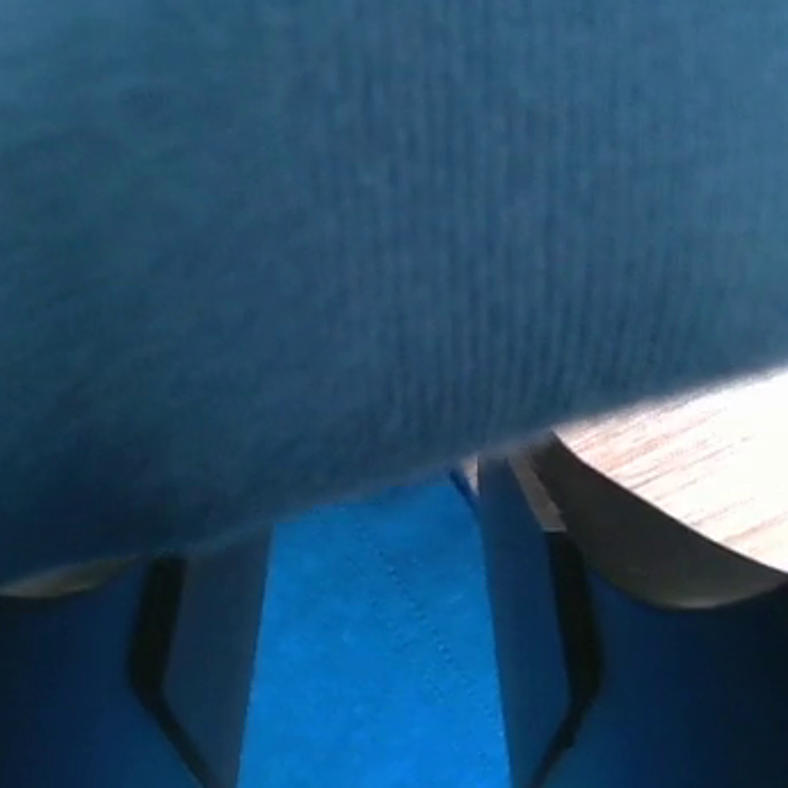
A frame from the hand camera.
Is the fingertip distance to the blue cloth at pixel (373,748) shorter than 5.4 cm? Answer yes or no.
no

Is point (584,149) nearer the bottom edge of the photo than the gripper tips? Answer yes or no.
no

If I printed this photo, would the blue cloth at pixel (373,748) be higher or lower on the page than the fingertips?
lower

